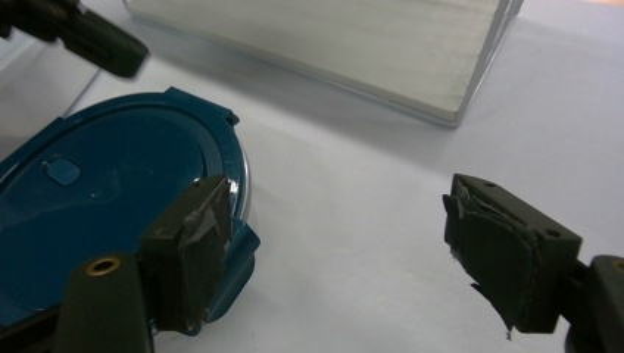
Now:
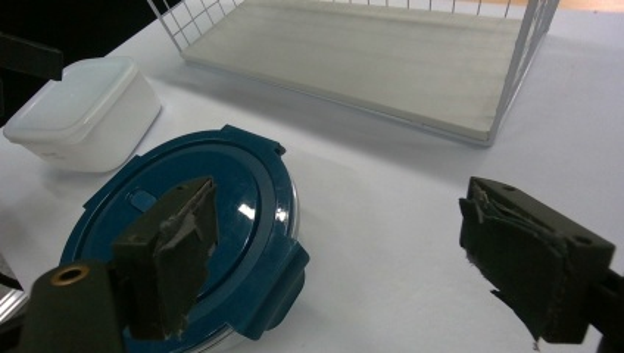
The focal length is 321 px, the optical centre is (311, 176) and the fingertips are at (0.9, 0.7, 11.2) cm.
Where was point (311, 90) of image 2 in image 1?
[270, 56]
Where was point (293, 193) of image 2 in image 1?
[245, 168]
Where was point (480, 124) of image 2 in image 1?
[449, 103]
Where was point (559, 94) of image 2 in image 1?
[526, 78]
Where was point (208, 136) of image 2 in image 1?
[147, 99]
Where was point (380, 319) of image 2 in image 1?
[336, 306]
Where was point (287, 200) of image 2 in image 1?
[237, 176]
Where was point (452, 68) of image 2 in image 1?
[423, 43]
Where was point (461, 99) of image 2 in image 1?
[430, 76]
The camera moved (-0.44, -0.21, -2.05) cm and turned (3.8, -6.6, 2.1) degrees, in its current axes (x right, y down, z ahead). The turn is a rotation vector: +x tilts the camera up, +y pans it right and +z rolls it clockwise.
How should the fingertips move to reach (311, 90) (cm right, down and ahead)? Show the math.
In image 1: (270, 56)
Lens distortion: small
Corrected for the turn = (270, 56) rotated by (-3.8, 6.6, -2.1) degrees = (304, 81)
Parallax in y = 81 − 90 = -9 px, too small to triangulate
Depth by eye ≈ 32.4 cm
Right of the camera = (x − centre x) × depth ÷ focal length = (311 − 311) × 32.4 ÷ 321 = 0.0 cm
Down from the camera = (y − centre y) × depth ÷ focal length = (90 − 176) × 32.4 ÷ 321 = -8.7 cm
Offset = (right, down, depth) − fingertips = (0.0, -8.7, 32.4) − (0.9, 0.7, 11.2) = (-0.9, -9.4, 21.2) cm
Between the fingers? no
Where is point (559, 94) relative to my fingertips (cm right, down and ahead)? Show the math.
In image 1: (526, 78)
Lens distortion: small, but the parallax is too slight for a reliable depth
Depth by eye ≈ 26.2 cm
Right of the camera ≈ 20.5 cm
Down from the camera ≈ -6.7 cm
Offset = (right, down, depth) − fingertips = (20.5, -6.7, 26.2) − (0.9, 0.7, 11.2) = (19.6, -7.4, 15.0) cm
Between the fingers? no
